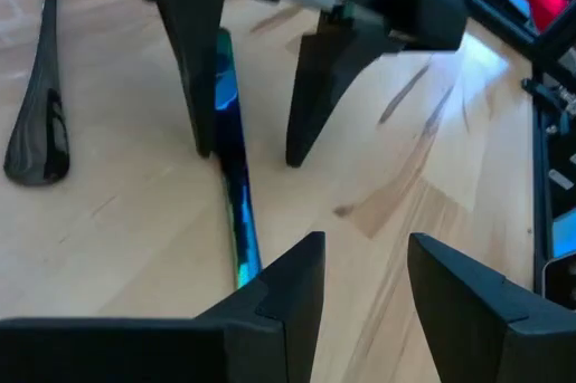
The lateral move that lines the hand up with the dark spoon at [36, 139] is 4.9 inches left.
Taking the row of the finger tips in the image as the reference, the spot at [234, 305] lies below it.
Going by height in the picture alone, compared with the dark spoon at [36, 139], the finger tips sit lower.
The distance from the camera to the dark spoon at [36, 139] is 5.6 inches.
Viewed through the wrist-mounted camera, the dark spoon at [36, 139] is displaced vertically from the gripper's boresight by 0.9 inches up.
